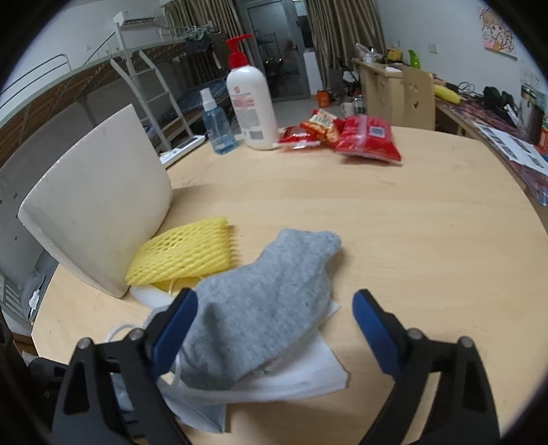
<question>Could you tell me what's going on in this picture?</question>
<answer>A dark gripper reaches over a light wooden table holding a crumpled grey cloth, a yellow cloth-like item, bottles and shiny red packets, in a room with a raised bunk and ladder.</answer>
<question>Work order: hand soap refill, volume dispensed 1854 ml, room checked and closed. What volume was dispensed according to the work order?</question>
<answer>1854 ml</answer>
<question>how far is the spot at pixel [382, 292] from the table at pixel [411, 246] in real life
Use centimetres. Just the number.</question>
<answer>5.5</answer>
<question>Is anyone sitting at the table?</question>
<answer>No, there is nobody to be seen at the table.</answer>
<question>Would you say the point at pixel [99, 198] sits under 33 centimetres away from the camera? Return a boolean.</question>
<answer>True</answer>
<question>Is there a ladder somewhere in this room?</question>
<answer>Yes, by the raised bunk.</answer>
